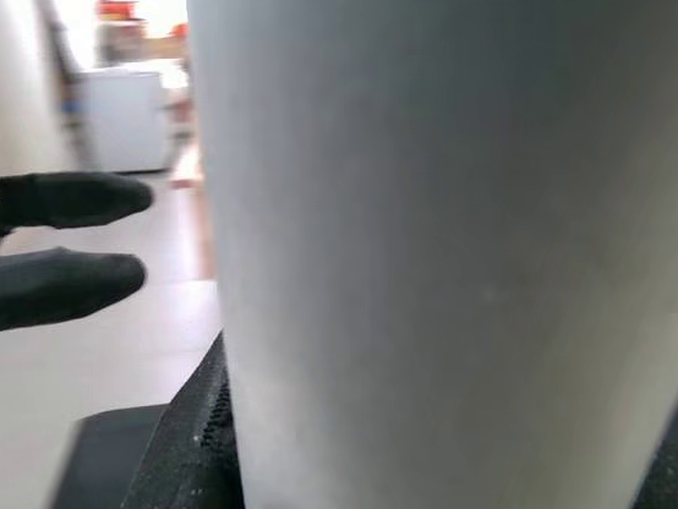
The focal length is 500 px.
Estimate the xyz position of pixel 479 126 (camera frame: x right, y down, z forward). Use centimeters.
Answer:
(1.2, -1.0, 4.1)

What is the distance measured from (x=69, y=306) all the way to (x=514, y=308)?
0.182 meters

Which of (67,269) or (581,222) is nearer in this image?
(581,222)

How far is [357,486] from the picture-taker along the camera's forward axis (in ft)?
0.192

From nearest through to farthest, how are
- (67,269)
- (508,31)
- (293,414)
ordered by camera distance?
1. (508,31)
2. (293,414)
3. (67,269)

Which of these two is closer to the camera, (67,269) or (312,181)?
(312,181)

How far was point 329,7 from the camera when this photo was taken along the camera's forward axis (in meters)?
0.040

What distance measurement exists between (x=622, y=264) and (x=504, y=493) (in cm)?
2.9

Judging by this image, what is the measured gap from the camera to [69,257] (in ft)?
0.630

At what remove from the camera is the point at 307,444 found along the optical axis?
59 millimetres

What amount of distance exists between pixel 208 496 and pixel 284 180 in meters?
0.040

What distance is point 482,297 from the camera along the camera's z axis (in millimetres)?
46

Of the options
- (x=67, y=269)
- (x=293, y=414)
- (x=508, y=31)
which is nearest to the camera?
(x=508, y=31)

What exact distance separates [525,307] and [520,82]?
0.79 inches

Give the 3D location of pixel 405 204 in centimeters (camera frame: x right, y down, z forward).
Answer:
(0.6, -0.4, 4.4)

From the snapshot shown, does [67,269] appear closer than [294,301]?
No

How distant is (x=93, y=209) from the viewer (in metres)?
0.217

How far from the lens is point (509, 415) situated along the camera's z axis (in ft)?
0.168

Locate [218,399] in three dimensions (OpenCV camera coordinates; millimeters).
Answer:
(-17, 20, 69)

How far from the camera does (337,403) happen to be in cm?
5.4

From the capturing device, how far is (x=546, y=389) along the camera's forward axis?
1.97 inches
